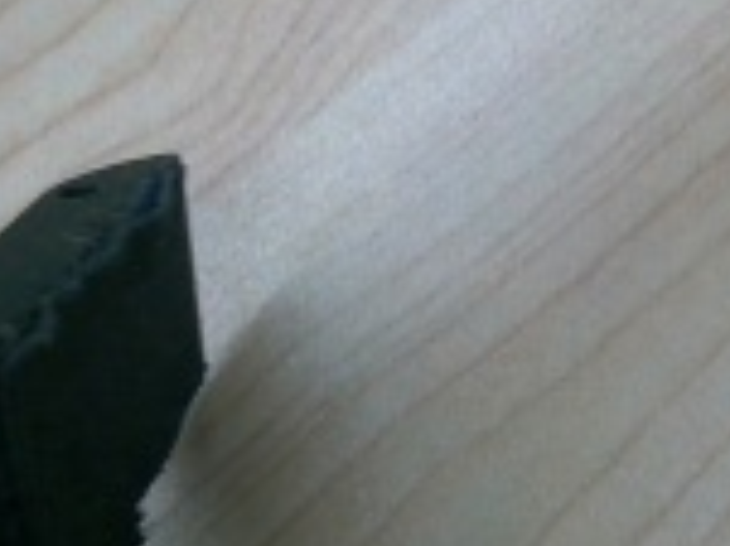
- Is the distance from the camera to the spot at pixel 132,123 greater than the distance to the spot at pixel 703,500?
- Yes
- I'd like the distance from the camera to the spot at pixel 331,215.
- About 0.11 m
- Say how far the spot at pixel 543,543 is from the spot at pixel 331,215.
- About 0.04 m
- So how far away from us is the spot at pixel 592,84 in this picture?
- About 0.11 m
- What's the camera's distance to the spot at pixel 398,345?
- About 0.11 m
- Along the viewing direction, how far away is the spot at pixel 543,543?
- About 0.10 m
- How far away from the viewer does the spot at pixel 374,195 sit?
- About 0.11 m
